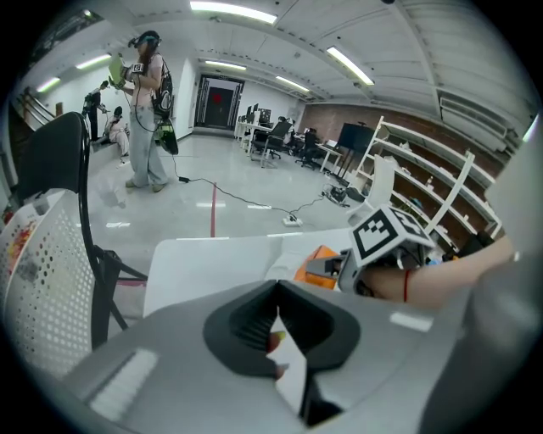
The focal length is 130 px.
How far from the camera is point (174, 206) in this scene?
0.97 meters

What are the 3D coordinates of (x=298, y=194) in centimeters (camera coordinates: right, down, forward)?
(32.8, -32.8, 184.2)

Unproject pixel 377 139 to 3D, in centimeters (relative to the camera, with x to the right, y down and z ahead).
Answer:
(224.7, -171.1, 211.2)

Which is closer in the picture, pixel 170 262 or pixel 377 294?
pixel 377 294

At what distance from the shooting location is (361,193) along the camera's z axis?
2667 millimetres

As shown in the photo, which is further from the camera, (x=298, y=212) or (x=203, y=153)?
(x=203, y=153)

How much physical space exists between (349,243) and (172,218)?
120.9 centimetres

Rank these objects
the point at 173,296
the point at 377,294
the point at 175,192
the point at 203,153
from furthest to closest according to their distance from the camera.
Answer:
the point at 203,153, the point at 175,192, the point at 173,296, the point at 377,294

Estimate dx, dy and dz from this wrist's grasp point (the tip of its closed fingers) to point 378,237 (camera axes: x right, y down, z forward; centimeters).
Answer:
(10.7, -3.0, 0.9)

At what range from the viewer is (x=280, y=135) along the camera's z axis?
7.427 ft

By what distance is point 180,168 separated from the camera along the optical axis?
1.56 metres

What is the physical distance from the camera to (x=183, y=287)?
0.22 metres

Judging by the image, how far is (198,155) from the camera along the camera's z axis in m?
2.15

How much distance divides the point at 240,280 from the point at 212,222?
0.82m

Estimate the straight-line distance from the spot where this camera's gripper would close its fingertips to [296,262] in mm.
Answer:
268

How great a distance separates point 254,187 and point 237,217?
0.67 m

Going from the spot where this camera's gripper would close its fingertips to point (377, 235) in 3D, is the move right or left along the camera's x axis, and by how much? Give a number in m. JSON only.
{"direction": "right", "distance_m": 0.107}

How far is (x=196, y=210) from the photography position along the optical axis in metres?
1.02

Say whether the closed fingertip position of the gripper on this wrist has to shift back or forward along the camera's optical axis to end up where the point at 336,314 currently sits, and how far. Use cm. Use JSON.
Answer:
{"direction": "back", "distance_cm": 4.9}

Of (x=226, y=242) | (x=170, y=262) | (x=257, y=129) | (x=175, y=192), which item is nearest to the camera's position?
(x=170, y=262)

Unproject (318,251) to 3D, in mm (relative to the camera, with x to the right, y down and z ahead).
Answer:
(107, 87, 307)

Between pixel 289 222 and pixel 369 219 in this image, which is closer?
pixel 369 219

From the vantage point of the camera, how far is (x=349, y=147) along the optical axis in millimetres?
3073

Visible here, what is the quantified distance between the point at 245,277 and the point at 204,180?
155.9cm

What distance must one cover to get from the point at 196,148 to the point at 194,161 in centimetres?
99.3

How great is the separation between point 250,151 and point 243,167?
100.3 cm

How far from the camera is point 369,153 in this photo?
9.000 feet
